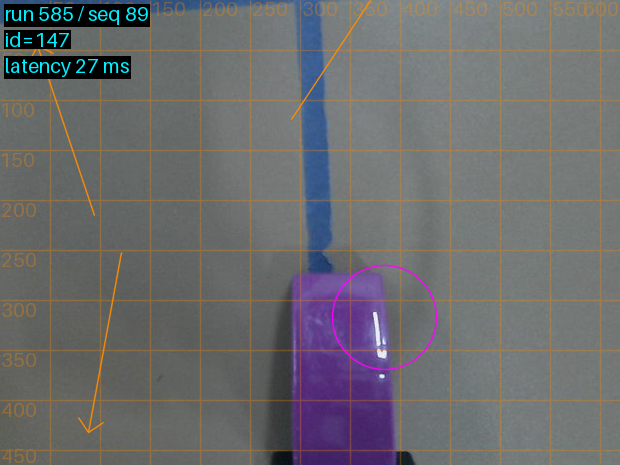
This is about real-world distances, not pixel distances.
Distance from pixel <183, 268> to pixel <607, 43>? 18.8 cm
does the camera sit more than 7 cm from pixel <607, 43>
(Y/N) Y
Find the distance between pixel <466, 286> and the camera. 17.5 cm
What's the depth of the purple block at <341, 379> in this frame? 14.5 cm
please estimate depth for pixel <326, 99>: 17.7 cm
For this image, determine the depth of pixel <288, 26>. 17.7 cm
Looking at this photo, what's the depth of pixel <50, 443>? 17.8 cm
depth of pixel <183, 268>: 17.7 cm
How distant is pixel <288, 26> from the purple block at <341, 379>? 13.3 cm
